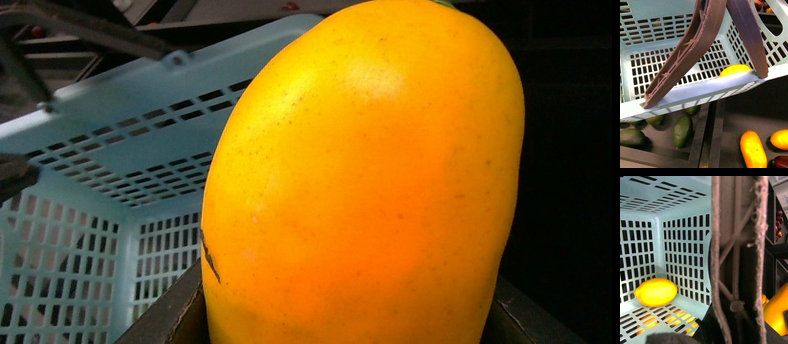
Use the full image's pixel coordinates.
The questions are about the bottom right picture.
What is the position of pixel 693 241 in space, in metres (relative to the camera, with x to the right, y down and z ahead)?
(-0.021, -0.037, 0.283)

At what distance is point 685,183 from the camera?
0.572 feet

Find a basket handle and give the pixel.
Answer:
[737,256]

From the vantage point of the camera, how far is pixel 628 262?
11.89 inches

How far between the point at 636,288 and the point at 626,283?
0.073 feet

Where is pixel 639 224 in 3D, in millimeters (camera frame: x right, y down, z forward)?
(-137, -77, 307)

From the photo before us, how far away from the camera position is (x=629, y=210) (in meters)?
0.281

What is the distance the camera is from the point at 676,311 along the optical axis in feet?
0.998

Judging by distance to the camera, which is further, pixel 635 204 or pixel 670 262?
pixel 670 262

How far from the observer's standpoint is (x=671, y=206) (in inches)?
10.51

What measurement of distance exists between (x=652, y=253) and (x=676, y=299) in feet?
0.407

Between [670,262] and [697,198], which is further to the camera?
[670,262]

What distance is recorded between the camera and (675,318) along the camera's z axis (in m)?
0.286

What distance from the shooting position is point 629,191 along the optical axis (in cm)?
19.1

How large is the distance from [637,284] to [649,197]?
0.641ft

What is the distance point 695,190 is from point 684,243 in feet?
0.417

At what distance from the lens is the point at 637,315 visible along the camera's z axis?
0.297m
